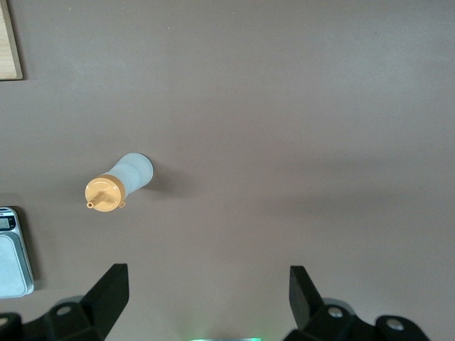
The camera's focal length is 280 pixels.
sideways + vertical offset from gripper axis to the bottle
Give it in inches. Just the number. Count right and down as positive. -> (-6.4, -0.1)
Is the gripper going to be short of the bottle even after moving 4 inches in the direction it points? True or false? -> true
